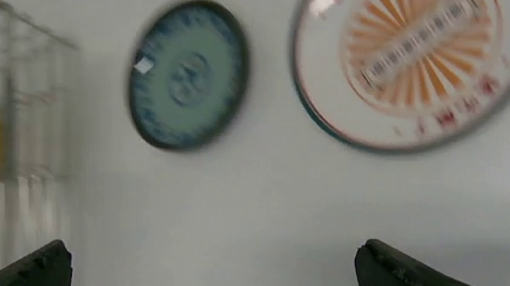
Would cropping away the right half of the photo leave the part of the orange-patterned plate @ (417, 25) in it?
No

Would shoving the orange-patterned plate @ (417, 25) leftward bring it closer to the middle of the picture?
Yes

